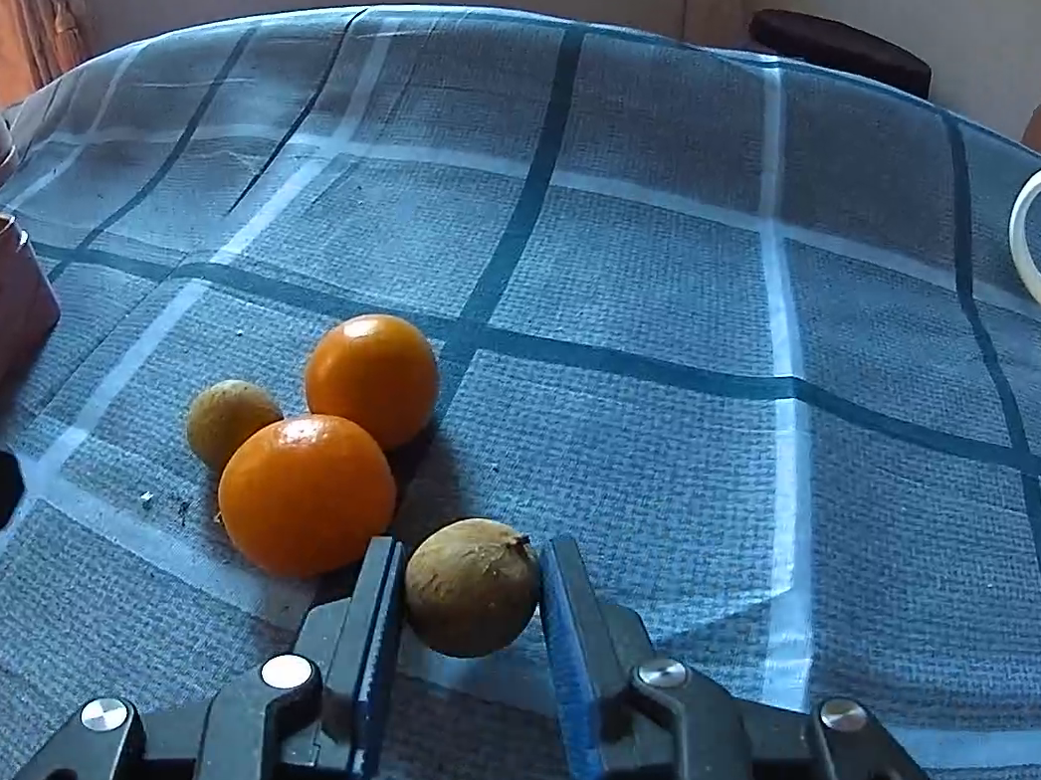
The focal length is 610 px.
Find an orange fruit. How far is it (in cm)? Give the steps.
Location: (308, 490)
Endpoints: (279, 421), (332, 568)
Size in pixels = √((332 - 279)² + (568 - 421)²) = 156 px
Physical size ≈ 3.4 cm
Distance from the camera = focal length × physical size / size in pixels = 610 × 3.4 / 156 = 13.3 cm
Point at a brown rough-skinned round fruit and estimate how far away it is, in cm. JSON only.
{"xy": [473, 575], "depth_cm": 10.8}
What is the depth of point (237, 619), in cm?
13.1
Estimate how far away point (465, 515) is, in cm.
15.0
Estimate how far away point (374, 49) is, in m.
0.295
